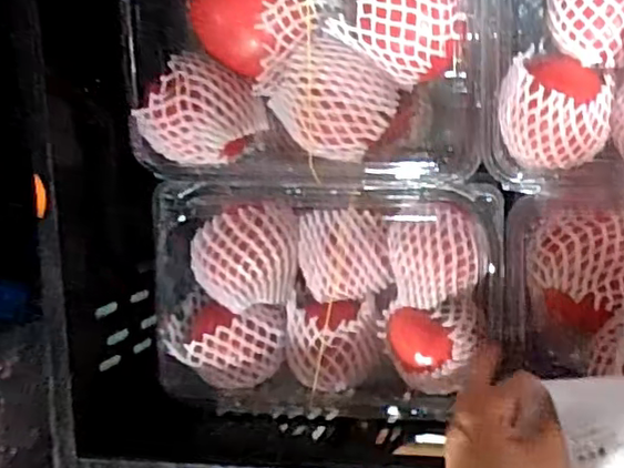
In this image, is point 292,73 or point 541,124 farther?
point 292,73

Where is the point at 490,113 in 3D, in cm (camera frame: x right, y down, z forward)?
(12.7, -8.6, 47.5)

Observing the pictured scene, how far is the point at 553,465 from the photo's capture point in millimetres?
369

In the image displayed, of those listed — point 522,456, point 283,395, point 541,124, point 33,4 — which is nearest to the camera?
point 522,456

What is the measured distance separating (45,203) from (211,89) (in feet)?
0.428

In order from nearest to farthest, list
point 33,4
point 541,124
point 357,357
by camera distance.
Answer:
point 541,124
point 33,4
point 357,357

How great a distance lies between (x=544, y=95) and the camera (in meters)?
0.431

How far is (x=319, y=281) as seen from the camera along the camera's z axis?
0.543 m

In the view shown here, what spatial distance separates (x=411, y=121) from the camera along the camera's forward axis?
0.569 metres

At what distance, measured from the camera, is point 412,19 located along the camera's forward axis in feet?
1.534

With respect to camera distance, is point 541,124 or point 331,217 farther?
point 331,217

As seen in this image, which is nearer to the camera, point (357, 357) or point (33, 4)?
point (33, 4)

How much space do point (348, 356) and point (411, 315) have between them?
6.2 cm

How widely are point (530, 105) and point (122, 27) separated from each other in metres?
0.298

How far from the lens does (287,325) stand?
55.7cm

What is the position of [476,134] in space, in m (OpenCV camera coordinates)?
(0.118, -0.072, 0.483)

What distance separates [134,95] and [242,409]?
256 millimetres

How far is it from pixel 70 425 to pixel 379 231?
254 mm

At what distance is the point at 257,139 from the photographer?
0.581 m

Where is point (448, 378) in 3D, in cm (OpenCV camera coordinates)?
(9.7, 10.3, 48.4)

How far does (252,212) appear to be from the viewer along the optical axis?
0.550 m

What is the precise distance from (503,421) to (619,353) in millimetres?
118

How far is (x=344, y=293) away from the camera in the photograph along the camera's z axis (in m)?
0.535
